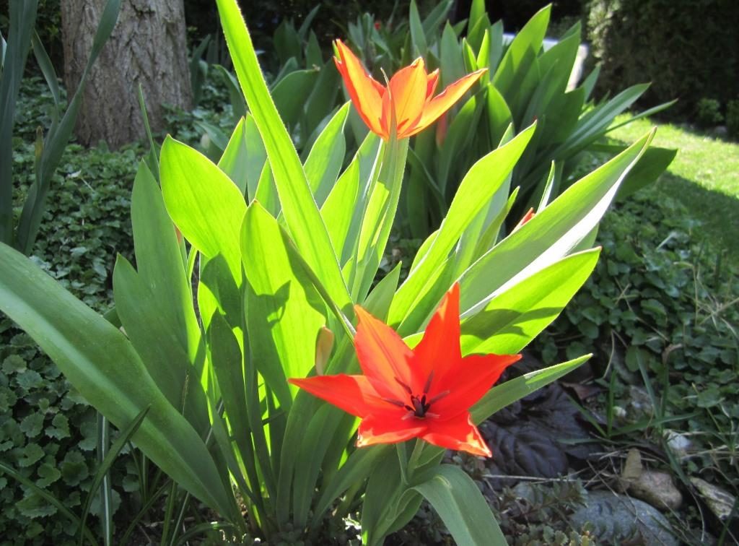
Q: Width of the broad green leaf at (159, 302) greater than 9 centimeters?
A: No.
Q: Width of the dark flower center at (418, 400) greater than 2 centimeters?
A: Yes.
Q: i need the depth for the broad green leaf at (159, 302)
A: 64.7 centimeters.
